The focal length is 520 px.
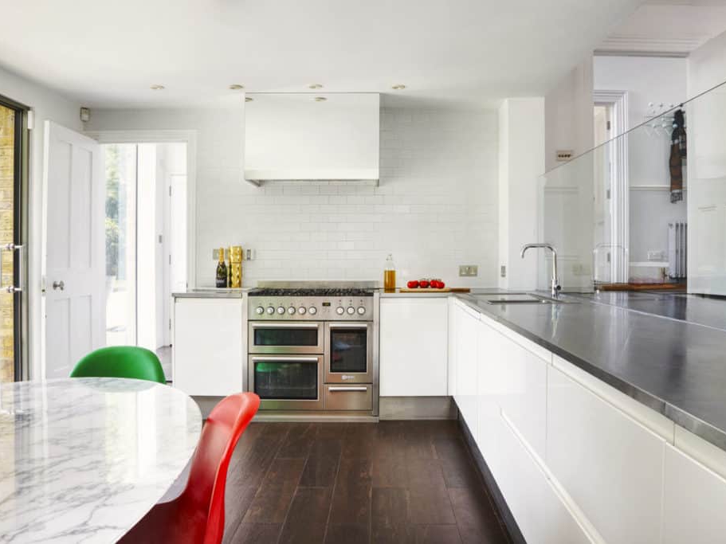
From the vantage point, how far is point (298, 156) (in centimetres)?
411

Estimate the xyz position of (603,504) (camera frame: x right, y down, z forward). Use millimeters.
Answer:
(539, 521, 1168)

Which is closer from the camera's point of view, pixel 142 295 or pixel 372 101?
pixel 372 101

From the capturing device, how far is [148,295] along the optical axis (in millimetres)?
6409

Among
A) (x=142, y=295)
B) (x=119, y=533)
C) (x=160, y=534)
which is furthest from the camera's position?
(x=142, y=295)

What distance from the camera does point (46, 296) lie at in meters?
3.83

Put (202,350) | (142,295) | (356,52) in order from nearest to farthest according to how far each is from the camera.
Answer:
(356,52), (202,350), (142,295)

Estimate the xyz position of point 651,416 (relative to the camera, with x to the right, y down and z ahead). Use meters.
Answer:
(0.54, 0.27, 0.98)

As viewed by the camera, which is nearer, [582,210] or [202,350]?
[582,210]

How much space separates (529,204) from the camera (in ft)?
14.0

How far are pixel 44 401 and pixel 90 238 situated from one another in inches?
130

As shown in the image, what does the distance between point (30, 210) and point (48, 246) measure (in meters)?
0.31

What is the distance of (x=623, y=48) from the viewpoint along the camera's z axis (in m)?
4.30

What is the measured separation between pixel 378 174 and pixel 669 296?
2258mm

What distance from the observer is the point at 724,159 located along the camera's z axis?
211 cm

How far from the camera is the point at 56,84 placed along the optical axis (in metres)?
3.96

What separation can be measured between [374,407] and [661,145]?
2.53 meters

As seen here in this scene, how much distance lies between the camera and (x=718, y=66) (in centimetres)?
352

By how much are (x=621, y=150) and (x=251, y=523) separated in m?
2.67

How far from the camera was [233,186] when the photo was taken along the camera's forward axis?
455 centimetres

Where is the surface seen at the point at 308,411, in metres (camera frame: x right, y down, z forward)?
(-0.41, 1.04, 3.91)

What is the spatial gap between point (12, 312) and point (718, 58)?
17.2 feet

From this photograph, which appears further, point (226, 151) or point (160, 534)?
point (226, 151)
